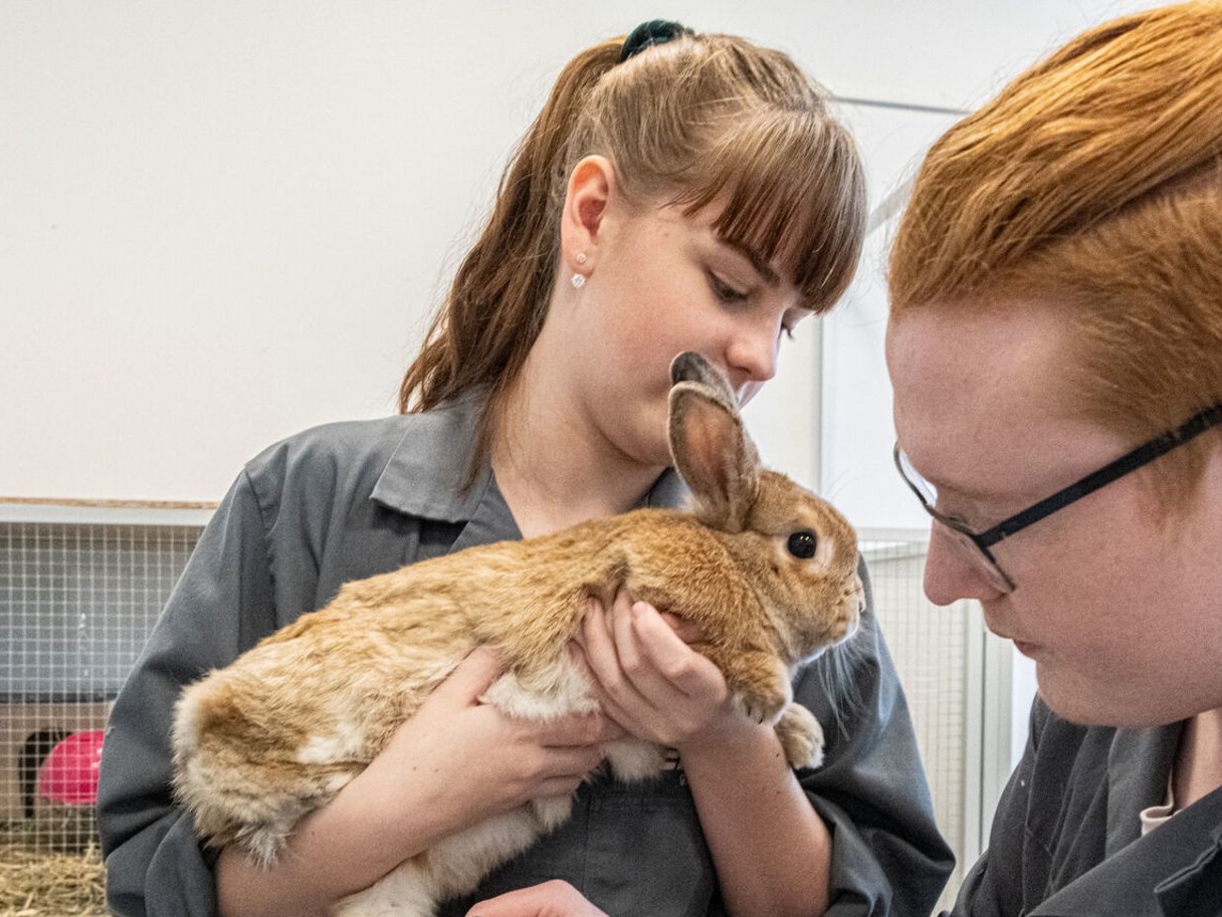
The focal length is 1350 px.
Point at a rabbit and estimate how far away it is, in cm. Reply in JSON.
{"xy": [528, 616], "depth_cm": 66.8}
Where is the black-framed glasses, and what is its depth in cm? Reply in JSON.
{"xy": [1052, 500], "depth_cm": 49.4}
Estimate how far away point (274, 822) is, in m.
0.644
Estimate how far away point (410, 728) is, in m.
0.649
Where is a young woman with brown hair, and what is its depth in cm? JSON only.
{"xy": [535, 452], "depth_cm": 76.9}
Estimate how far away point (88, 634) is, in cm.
133.3
